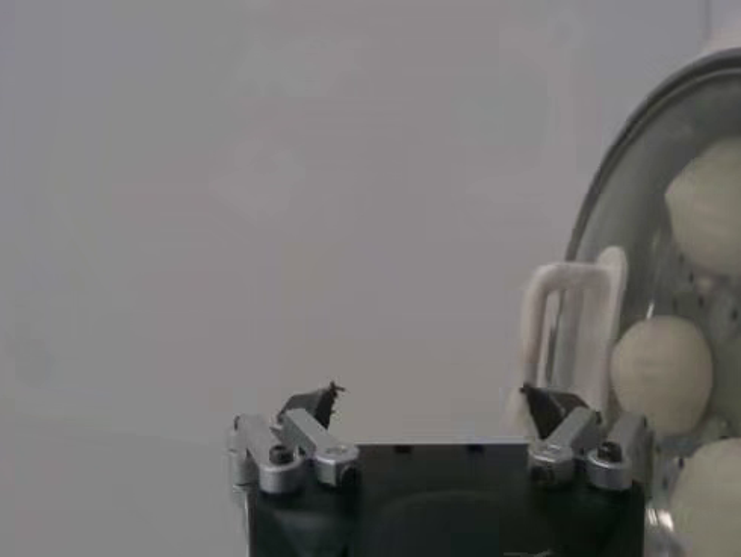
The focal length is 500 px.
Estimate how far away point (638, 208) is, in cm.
33.3
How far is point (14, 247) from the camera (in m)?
0.514
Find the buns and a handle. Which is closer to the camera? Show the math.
Buns: at (737, 202), depth ≈ 26.0 cm
Handle: at (572, 333), depth ≈ 37.7 cm
Depths: 26.0 < 37.7
Closer to the camera: buns
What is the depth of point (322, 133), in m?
0.539
